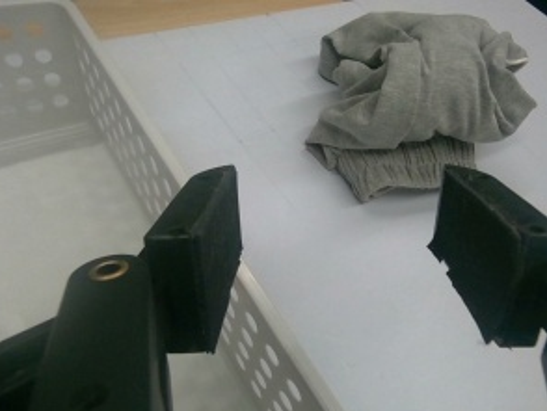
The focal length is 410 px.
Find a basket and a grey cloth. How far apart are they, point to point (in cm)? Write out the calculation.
Basket: at (56, 175), depth ≈ 25.4 cm
Grey cloth: at (421, 69), depth ≈ 25.0 cm
Difference in the image plane ≈ 23.8 cm
Depth difference = 25.4 − 25.0 = 0.4 cm
Straight-line distance = √(difference in the image plane² + depth difference²) = √(23.8² + 0.4²) = 23.8 cm
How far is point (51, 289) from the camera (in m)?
0.215
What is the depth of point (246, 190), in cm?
28.0
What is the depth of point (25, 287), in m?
0.212
